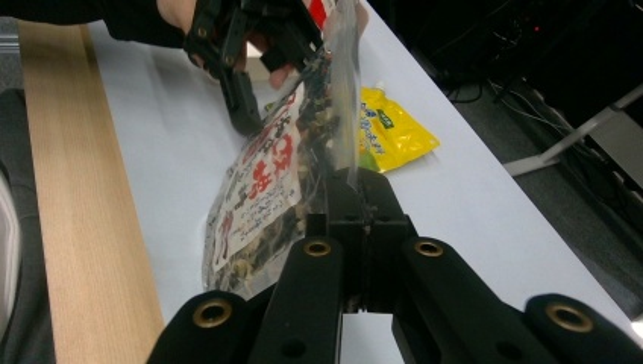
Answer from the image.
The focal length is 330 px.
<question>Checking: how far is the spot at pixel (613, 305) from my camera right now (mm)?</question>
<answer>421 millimeters.</answer>
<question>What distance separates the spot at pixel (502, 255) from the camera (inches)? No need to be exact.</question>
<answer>16 inches.</answer>
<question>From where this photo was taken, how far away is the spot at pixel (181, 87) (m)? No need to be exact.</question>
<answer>0.40 meters.</answer>
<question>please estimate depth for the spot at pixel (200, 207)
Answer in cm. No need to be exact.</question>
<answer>33 centimeters.</answer>
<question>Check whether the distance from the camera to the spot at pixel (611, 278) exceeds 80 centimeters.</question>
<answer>Yes.</answer>
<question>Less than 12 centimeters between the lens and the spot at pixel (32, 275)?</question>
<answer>No.</answer>
